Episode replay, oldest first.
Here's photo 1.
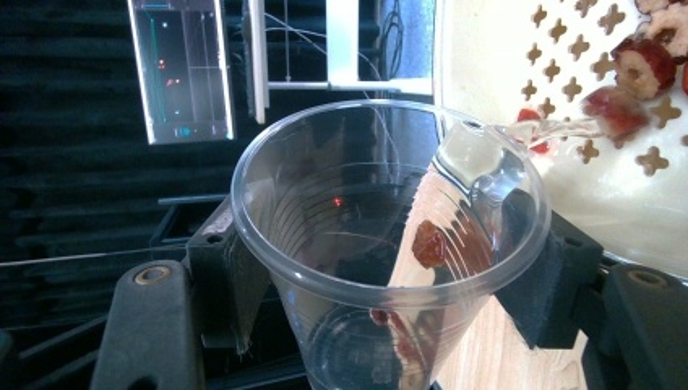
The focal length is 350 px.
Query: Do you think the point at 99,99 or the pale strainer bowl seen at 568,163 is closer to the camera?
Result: the pale strainer bowl seen at 568,163
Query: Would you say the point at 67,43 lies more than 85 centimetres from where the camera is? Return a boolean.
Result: true
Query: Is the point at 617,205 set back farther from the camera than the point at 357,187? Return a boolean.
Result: false
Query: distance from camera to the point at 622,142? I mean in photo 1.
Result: 10.1 centimetres
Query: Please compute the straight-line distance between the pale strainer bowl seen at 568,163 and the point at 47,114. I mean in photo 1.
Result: 215.9 centimetres
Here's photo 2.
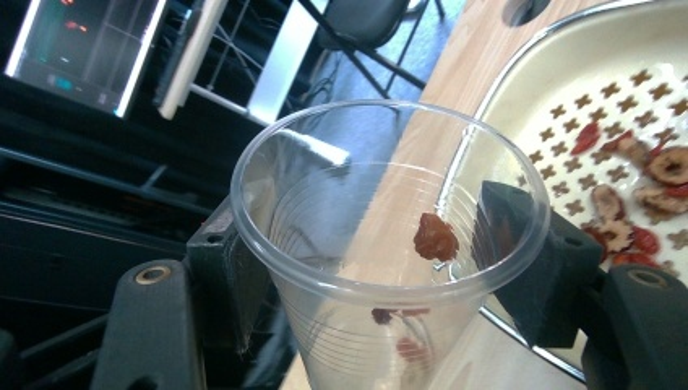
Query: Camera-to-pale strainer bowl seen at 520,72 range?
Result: 17.5 centimetres
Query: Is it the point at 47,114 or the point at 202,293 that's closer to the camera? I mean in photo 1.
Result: the point at 202,293
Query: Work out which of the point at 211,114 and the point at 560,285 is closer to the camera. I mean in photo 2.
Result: the point at 560,285
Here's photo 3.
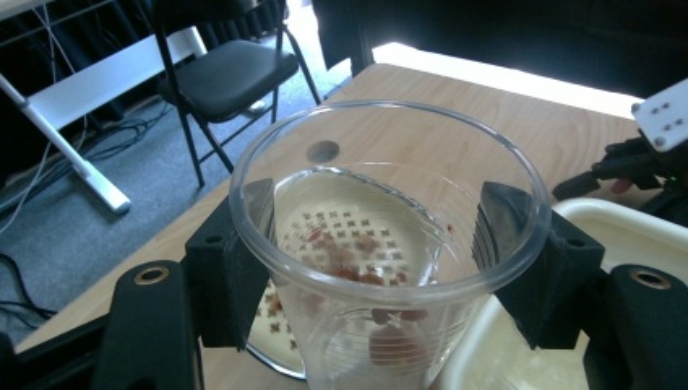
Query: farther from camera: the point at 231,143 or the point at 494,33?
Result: the point at 231,143
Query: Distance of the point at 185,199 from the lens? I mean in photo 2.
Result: 130.0 centimetres
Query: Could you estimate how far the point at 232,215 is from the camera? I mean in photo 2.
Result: 8.2 centimetres
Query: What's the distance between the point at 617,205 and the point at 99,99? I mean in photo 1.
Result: 207.0 centimetres
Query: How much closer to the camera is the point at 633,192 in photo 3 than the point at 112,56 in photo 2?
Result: 93.6 centimetres
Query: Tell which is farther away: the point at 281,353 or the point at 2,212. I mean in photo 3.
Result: the point at 2,212
